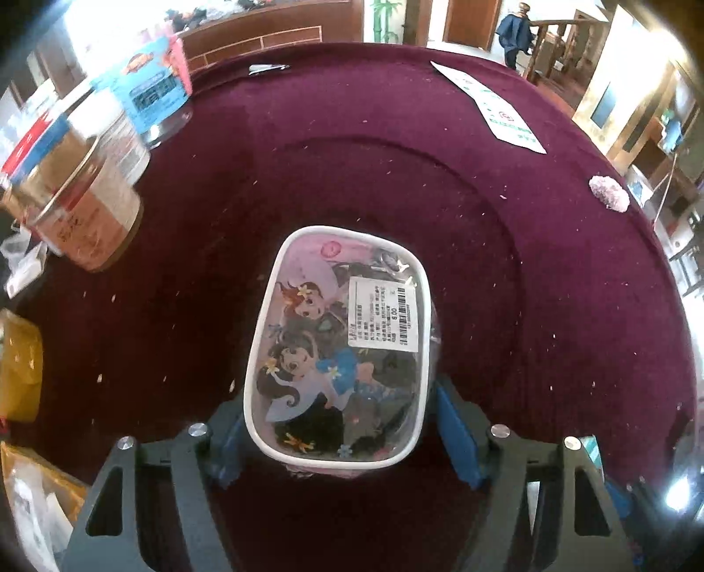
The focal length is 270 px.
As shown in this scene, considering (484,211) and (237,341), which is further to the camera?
(484,211)

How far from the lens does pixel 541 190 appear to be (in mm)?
177

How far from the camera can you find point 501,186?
6.90 inches

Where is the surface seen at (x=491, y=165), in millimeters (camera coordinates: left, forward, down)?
(-122, 185, -118)

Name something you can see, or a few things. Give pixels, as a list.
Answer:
- clear box [337, 348]

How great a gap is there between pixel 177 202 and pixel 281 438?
0.19 meters

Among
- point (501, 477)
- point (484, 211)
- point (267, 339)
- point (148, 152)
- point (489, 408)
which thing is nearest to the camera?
point (501, 477)

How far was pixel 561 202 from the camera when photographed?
173 millimetres

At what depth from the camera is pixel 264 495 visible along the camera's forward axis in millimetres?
101

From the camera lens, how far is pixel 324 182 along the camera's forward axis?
6.70 inches

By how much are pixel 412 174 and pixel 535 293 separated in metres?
0.12

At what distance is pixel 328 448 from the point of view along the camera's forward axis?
0.266ft

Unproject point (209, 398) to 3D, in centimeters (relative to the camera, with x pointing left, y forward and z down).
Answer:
(7.0, 11.8, 4.8)

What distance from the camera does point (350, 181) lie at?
0.561 feet

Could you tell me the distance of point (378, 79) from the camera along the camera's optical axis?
247 mm

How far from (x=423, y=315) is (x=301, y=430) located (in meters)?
0.06

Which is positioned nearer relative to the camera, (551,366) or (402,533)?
(402,533)

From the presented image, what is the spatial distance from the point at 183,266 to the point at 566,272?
10.23 inches
